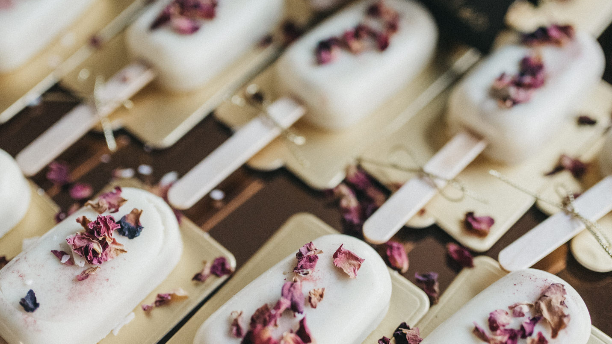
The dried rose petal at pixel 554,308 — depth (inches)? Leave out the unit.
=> 11.7
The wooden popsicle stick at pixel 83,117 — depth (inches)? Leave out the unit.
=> 14.3
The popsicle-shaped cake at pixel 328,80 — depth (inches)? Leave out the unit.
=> 13.9
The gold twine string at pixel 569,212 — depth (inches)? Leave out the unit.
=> 13.2
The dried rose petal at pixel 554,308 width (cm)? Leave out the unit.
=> 1.0
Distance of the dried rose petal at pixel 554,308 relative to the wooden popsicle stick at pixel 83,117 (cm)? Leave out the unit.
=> 19.2
